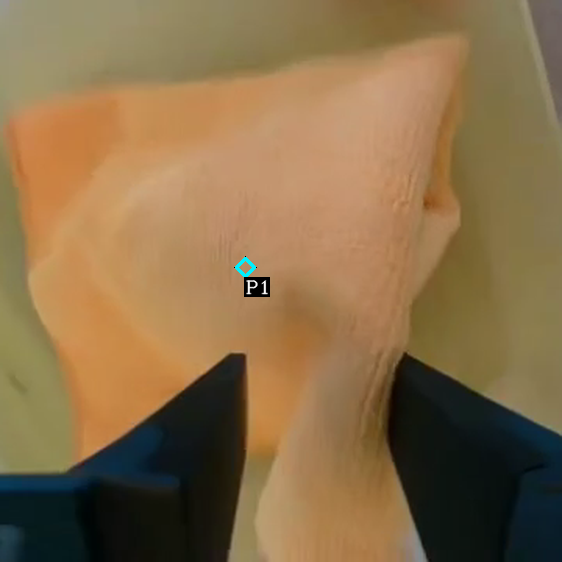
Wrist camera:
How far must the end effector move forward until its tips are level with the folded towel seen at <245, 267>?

around 4.0 cm

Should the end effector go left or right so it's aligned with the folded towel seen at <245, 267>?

left

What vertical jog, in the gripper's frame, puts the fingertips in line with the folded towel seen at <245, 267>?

1.1 cm up

